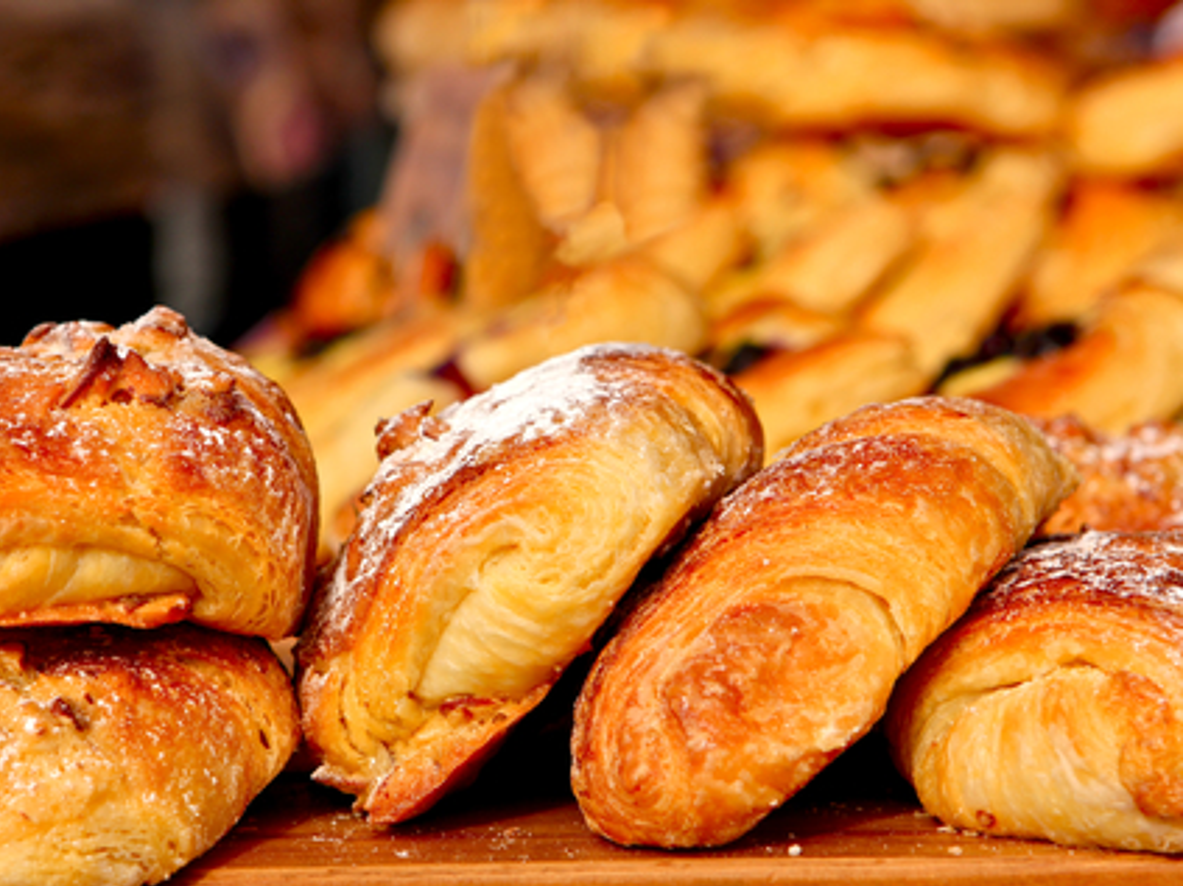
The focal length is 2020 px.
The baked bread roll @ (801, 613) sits 370 millimetres from the camera.
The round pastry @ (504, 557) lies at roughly 385 millimetres from the camera.
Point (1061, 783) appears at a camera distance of 366 millimetres.
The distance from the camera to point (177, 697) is 390 millimetres.
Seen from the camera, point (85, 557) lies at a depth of 381 millimetres.
